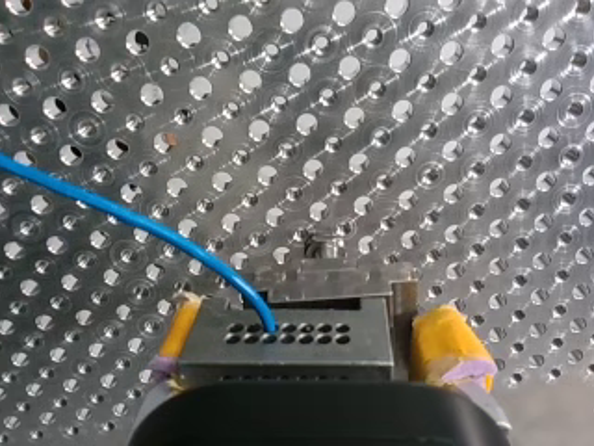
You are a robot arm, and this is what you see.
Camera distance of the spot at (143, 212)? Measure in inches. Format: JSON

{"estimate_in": 10.2}

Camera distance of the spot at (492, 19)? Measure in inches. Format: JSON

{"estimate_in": 8.7}

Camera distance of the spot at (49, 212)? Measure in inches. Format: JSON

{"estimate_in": 10.1}

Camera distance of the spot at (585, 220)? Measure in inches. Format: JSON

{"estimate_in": 10.1}

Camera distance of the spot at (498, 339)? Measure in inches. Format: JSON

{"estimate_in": 11.3}

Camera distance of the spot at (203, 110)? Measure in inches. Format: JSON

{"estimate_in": 9.3}

